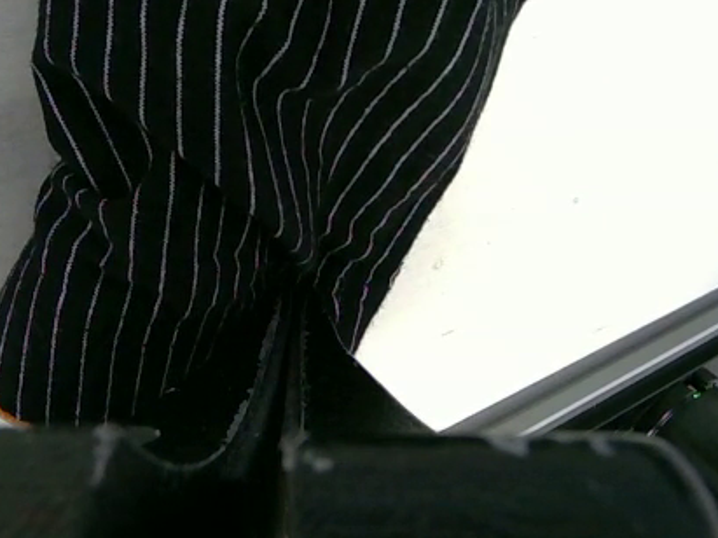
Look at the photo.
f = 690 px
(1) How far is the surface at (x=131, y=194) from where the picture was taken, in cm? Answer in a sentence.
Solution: The surface at (x=131, y=194) lies at roughly 11.0 centimetres from the camera.
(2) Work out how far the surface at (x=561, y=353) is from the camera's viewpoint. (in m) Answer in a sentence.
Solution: The distance between the lens and the surface at (x=561, y=353) is 0.285 metres.
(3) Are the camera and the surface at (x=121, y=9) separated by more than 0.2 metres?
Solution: Nope
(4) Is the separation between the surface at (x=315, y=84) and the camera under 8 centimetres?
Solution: Nope
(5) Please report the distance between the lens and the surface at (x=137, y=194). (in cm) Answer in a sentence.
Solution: In this image, the depth of the surface at (x=137, y=194) is roughly 10.9 centimetres.
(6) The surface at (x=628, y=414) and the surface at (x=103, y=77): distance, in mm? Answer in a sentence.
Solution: The surface at (x=628, y=414) and the surface at (x=103, y=77) sit about 317 millimetres from each other.
